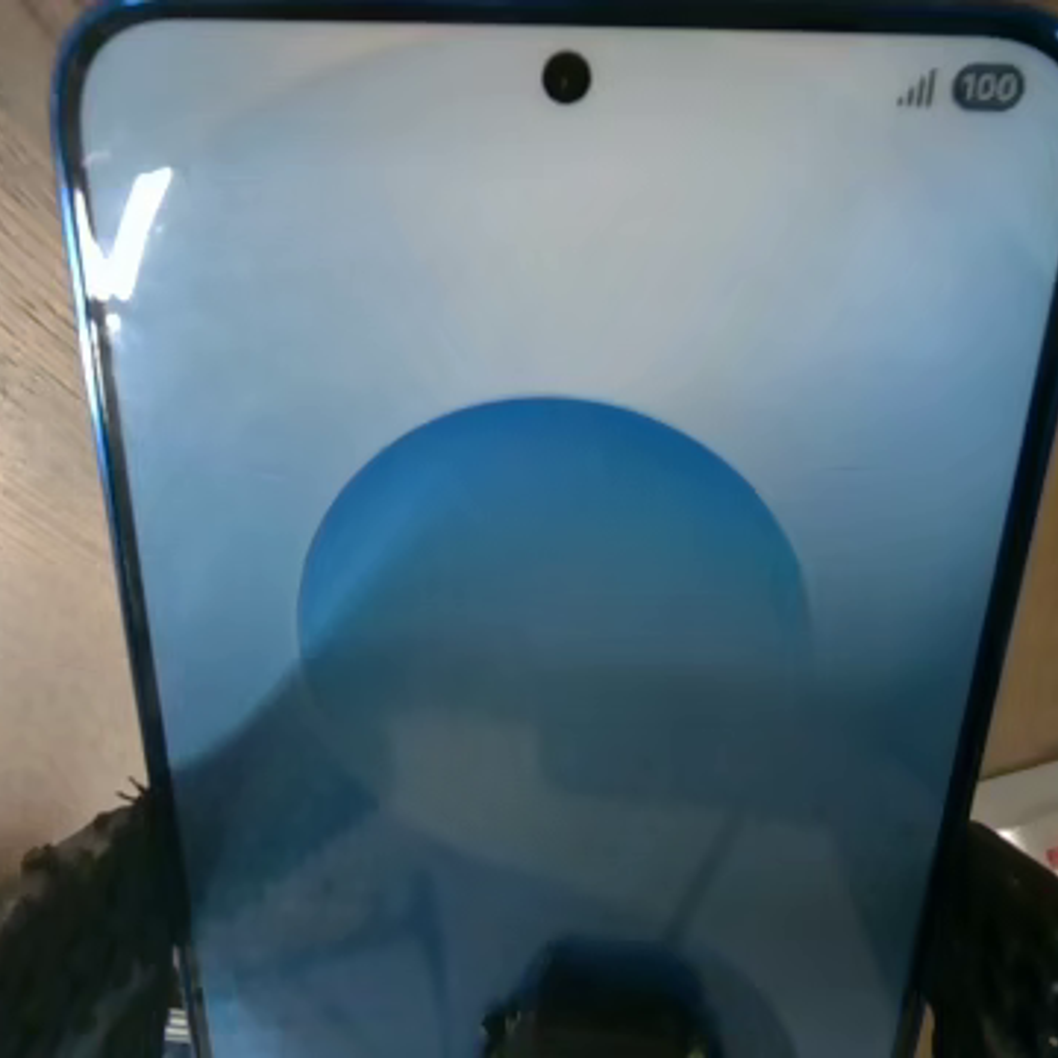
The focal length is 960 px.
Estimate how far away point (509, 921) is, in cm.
8.7
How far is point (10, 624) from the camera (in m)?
0.23
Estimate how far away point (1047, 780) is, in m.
0.44
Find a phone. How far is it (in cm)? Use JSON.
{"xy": [583, 289], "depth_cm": 6.3}
